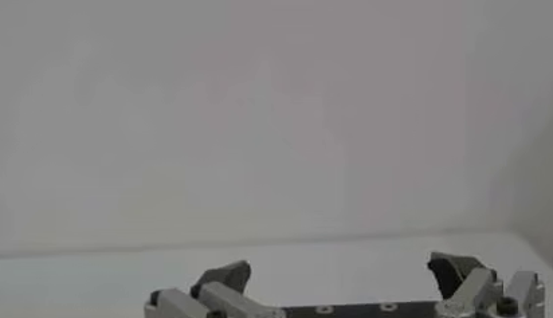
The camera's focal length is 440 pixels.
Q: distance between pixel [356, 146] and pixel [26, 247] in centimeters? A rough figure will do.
about 47 cm
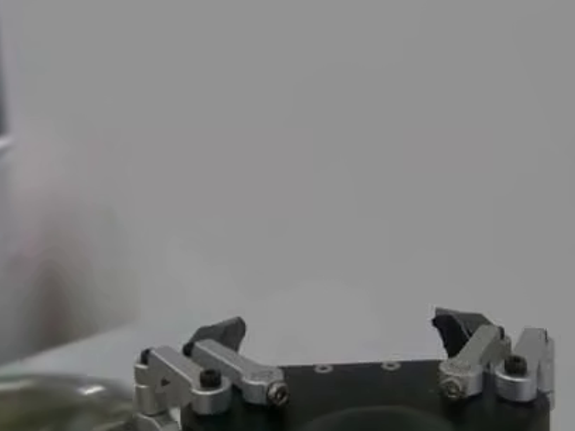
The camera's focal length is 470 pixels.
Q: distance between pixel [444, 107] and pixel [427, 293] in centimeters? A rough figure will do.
about 18 cm
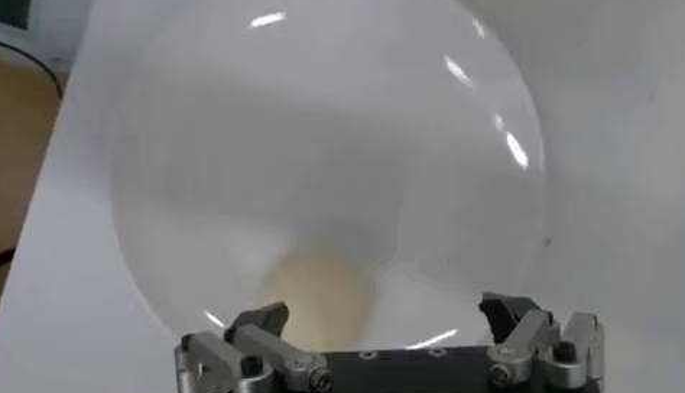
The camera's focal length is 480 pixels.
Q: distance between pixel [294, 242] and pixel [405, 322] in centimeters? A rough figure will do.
about 11 cm
